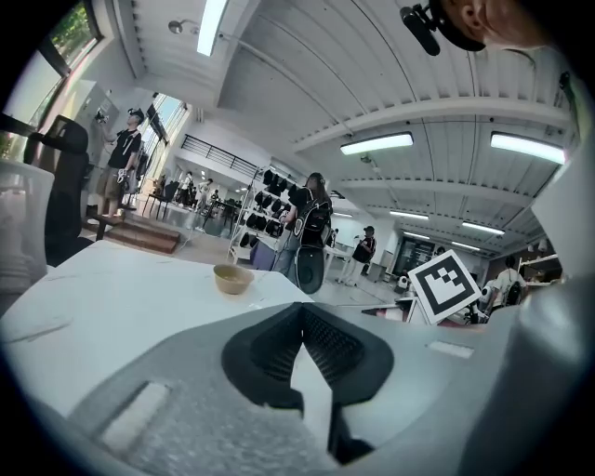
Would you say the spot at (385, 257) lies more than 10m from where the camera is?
no
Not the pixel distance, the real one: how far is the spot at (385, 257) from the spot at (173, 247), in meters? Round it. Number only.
5.7
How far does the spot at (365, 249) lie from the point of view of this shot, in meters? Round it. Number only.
3.2
